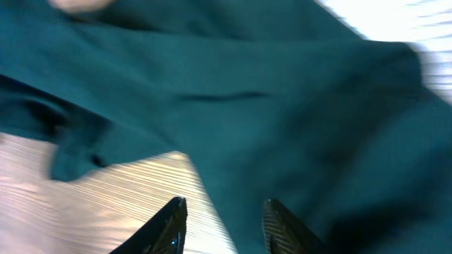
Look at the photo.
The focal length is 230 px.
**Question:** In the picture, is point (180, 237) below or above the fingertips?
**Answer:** below

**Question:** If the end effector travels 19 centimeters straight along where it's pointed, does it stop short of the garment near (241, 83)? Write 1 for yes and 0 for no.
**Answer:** 0

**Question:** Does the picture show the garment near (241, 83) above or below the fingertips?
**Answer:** above

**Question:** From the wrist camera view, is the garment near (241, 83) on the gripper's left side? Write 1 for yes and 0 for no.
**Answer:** 0

